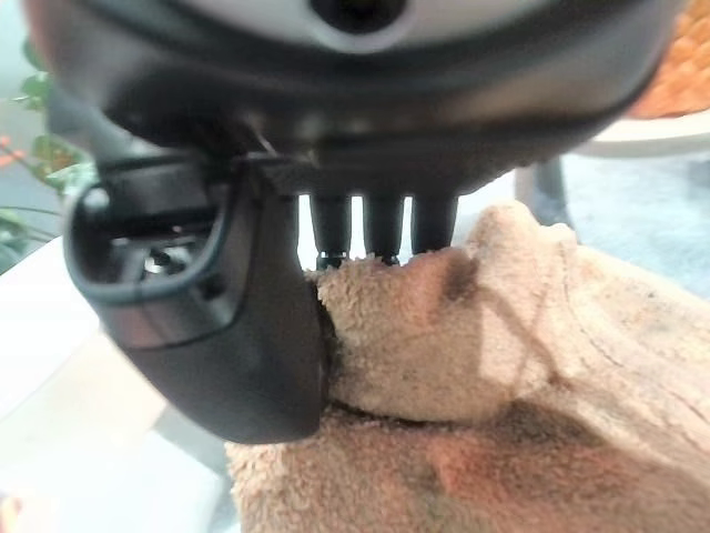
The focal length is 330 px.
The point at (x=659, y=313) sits 10cm from the camera.
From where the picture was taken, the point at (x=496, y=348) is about 9cm away.
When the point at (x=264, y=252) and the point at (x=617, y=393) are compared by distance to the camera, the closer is the point at (x=264, y=252).
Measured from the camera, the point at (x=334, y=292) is 9cm away.
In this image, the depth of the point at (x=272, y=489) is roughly 8cm.
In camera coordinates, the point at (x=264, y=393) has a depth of 7cm.
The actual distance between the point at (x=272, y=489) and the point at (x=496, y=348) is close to 7cm.
